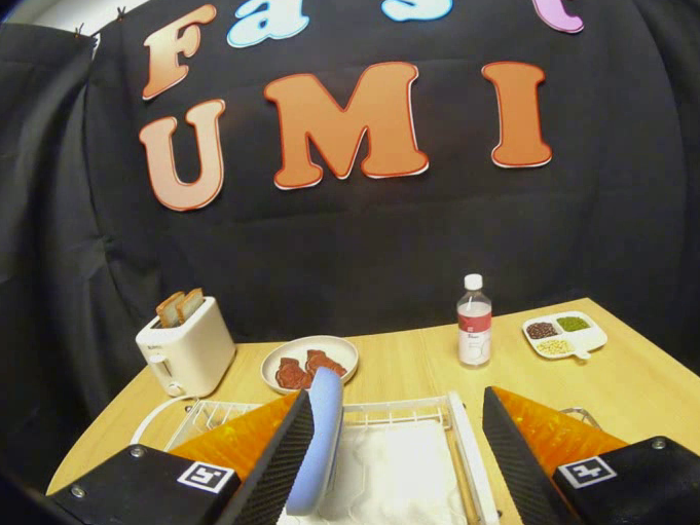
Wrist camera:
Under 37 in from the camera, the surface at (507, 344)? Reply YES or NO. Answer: YES
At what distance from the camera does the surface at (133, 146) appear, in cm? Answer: 73.5
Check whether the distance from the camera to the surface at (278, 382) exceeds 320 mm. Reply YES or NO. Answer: YES
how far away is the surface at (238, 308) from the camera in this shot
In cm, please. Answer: 85.5
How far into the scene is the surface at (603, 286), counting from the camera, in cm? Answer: 71.4
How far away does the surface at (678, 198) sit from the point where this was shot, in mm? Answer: 568
